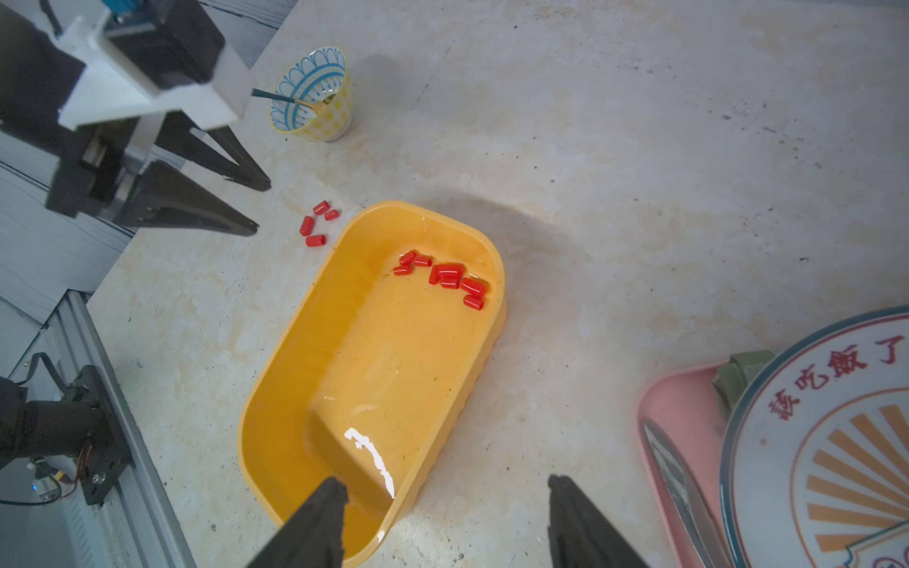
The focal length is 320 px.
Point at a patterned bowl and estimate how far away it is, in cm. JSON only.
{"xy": [317, 77], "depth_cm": 42.3}
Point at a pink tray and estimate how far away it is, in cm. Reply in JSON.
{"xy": [677, 403], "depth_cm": 21.4}
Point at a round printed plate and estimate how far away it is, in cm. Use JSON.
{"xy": [815, 446], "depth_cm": 17.4}
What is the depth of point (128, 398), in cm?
44.2
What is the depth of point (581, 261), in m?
0.269
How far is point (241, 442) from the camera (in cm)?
26.3
